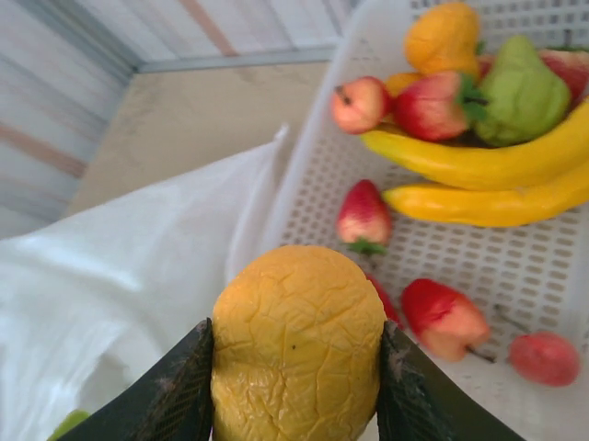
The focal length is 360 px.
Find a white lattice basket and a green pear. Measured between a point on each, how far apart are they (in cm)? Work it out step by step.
White lattice basket: pixel (530, 268), depth ≈ 29.5 cm
Green pear: pixel (528, 96), depth ≈ 26.5 cm
Offset across the image ≈ 13.3 cm
Depth offset = 29.5 − 26.5 = 3.0 cm
Total distance = √(offset across the image² + depth offset²) = √(13.3² + 3.0²) = 13.6 cm
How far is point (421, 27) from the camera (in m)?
0.305
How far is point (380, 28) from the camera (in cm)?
35.3
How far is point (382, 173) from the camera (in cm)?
38.0
